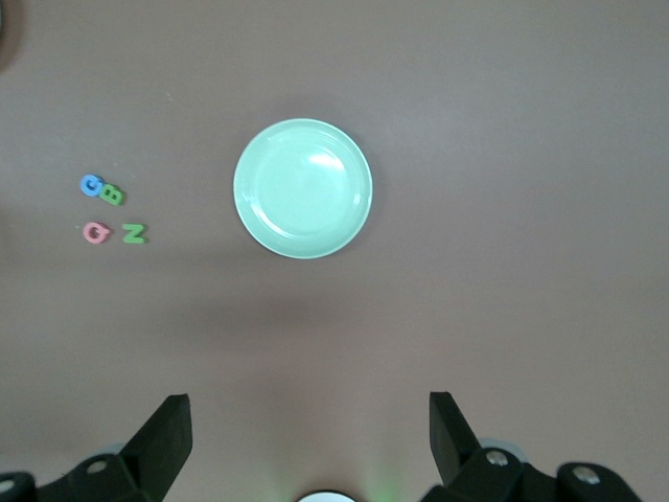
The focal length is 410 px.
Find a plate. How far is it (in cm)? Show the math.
Location: (303, 177)
Endpoints: (302, 118), (302, 258)
Span in pixels = 258 - 118 = 140 px
True span ≈ 19.9 cm
Distance from the camera = focal length · true span / span in pixels = 410 · 19.9 / 140 = 58.3 cm
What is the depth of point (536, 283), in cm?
61.7
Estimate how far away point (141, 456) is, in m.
0.113
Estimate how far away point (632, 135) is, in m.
0.576
